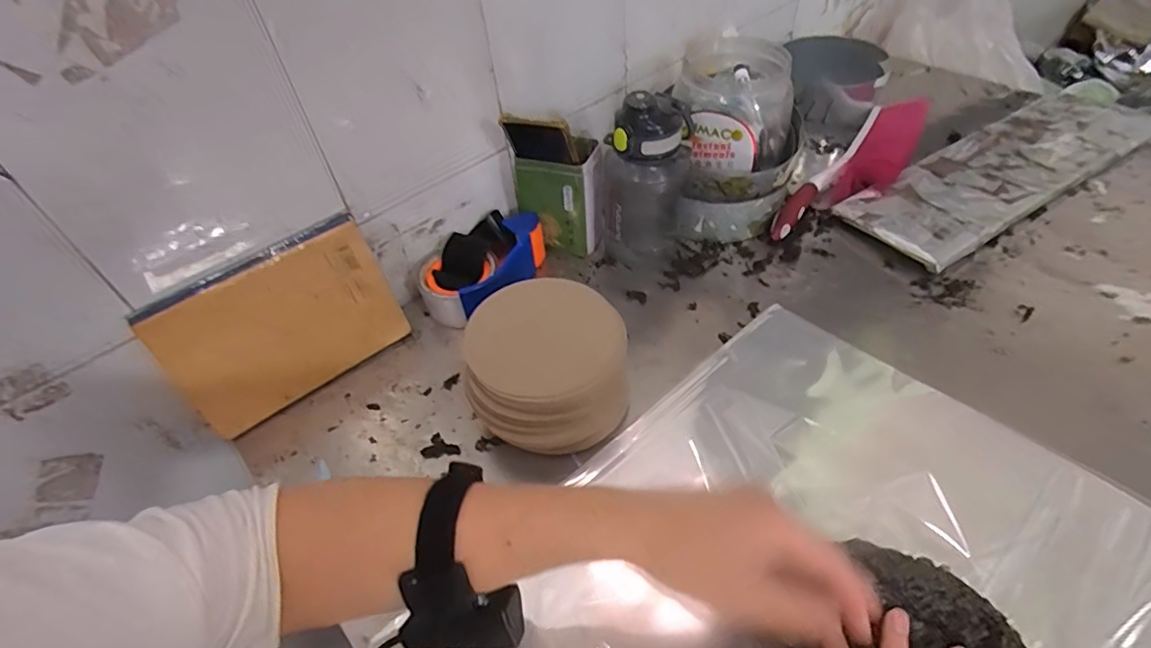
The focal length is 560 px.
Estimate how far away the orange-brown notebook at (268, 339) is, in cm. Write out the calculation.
Edge pixels: (169, 381), (377, 260)
Physical size ≈ 23.4 cm
Size in the image = √((377 - 169)² + (381 - 260)²) = 241 px
Distance from the camera = focal length · physical size / size in the image = 560 · 23.4 / 241 = 54.4 cm
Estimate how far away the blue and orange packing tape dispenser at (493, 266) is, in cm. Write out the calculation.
Edge pixels: (424, 304), (540, 223)
Physical size ≈ 16.4 cm
Size in the image = √((540 - 424)² + (304 - 223)²) = 141 px
Distance from the camera = focal length · physical size / size in the image = 560 · 16.4 / 141 = 65.1 cm
